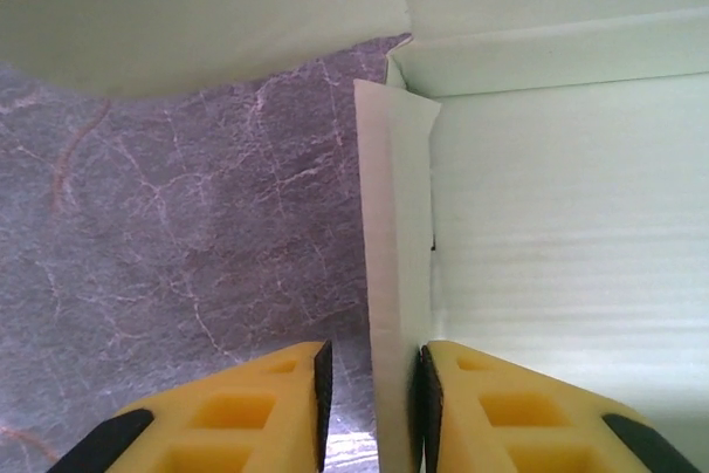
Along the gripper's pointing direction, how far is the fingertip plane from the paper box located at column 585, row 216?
29 millimeters
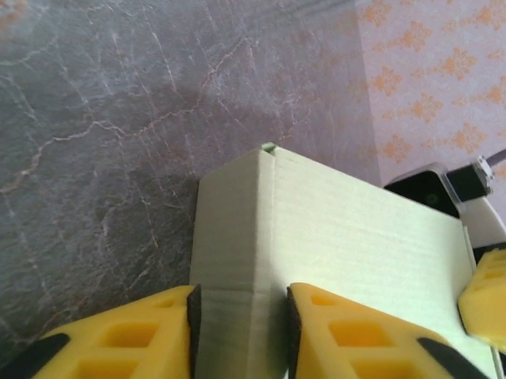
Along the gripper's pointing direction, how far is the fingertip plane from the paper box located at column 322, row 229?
22 millimeters
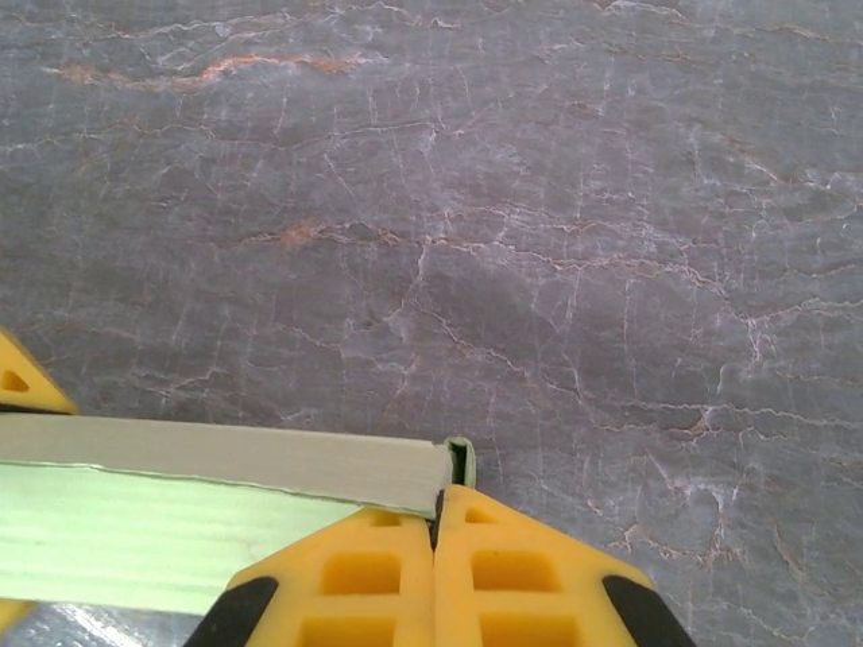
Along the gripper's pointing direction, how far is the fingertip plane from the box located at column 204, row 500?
14 millimeters
